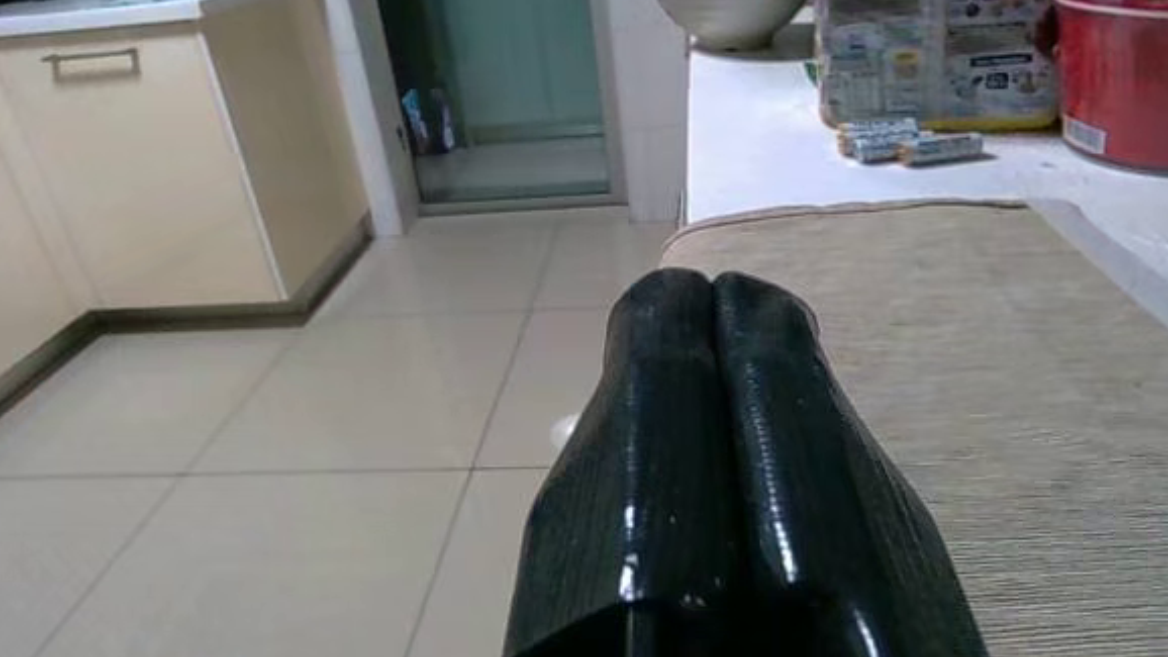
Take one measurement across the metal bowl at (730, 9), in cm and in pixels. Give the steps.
Actual span ≈ 12.3 cm
Edges: (659, 0), (793, 17)
Span in pixels = √((793 - 659)² + (17 - 0)²) = 135 px
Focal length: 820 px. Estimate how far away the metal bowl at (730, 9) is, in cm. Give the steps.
Depth = focal length × actual span / span in pixels = 820 × 12.3 / 135 = 74.7 cm
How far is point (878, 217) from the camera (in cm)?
40.2
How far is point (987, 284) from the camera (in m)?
0.335
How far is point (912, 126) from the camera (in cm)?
49.3
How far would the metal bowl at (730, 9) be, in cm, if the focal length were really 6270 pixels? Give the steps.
Depth = focal length × actual span / span in pixels = 6270 × 12.3 / 135 = 571.3 cm
